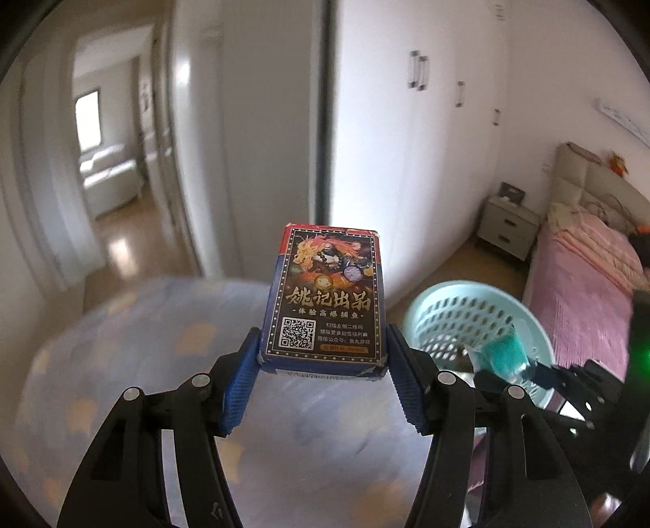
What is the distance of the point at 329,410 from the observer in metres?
0.211

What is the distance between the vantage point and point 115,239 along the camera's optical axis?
1.862 meters

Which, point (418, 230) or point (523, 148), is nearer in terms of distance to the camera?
point (418, 230)

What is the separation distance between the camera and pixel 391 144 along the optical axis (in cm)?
60.3

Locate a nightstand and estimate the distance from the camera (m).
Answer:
(508, 228), 1.567 m

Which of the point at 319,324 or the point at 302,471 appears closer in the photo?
the point at 319,324

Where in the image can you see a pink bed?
(585,293)

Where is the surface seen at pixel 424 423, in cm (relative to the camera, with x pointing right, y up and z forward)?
(3.1, -4.7, 6.1)

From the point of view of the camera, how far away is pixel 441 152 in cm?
84.6

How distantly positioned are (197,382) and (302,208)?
56.2cm

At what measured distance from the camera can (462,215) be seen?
1423 mm

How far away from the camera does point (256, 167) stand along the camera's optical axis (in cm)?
70.1

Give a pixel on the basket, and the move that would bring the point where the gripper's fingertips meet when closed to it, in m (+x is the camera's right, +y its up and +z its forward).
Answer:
[467,313], offset (0.267, -0.048, 0.276)

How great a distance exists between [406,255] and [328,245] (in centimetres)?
97.9

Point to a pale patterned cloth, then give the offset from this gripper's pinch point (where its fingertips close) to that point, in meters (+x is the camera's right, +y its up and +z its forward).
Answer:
[163,366], offset (-0.181, -0.075, 0.094)

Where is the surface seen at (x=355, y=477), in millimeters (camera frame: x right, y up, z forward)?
(27, -178, 159)

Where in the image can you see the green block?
[503, 358]

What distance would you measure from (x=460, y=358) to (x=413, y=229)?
657mm

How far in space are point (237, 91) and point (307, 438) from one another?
876 mm

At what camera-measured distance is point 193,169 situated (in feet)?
2.575

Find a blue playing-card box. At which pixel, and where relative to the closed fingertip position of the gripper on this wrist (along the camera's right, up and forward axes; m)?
(327, 301), offset (0.002, 0.020, -0.015)

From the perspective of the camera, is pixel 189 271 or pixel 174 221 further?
pixel 174 221

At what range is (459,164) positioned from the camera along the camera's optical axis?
1030 millimetres
